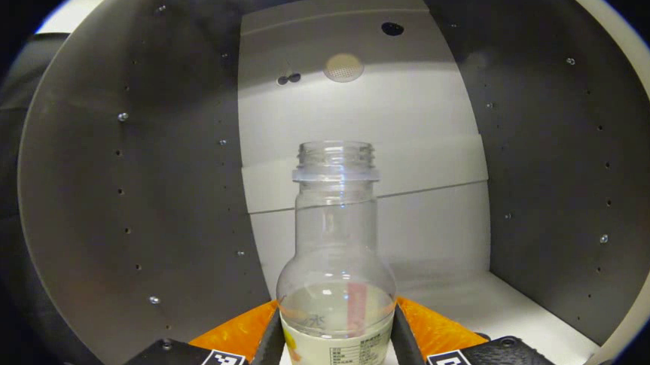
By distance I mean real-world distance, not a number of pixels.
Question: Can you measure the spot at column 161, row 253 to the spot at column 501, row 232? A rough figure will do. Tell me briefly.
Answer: Approximately 39 centimetres.

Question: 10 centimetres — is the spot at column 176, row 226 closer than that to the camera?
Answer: no

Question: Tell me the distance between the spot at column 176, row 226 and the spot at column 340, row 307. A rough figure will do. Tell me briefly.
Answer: My estimate is 18 centimetres.

